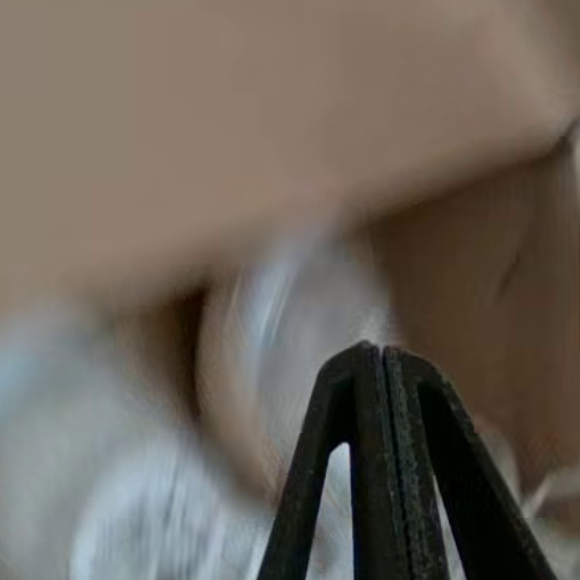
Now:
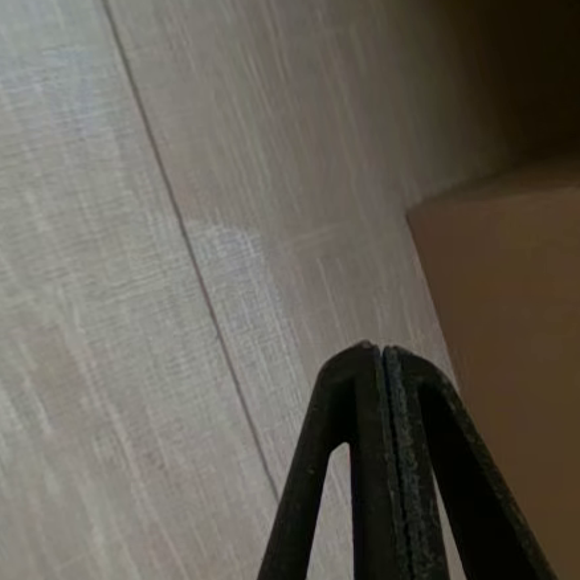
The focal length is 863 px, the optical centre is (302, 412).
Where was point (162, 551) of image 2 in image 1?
out of view
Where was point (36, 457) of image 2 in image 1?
out of view
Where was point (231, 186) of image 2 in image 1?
out of view
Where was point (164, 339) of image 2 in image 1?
out of view
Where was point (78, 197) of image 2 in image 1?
out of view
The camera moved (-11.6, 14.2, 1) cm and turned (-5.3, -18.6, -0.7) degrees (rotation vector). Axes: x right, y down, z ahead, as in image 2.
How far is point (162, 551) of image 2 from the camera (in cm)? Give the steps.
Match in image 1: out of view, so can't triangulate
Depth by eye ≈ 26.2 cm
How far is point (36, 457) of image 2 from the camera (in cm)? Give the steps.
Match in image 1: out of view, so can't triangulate
Depth by eye ≈ 24.0 cm
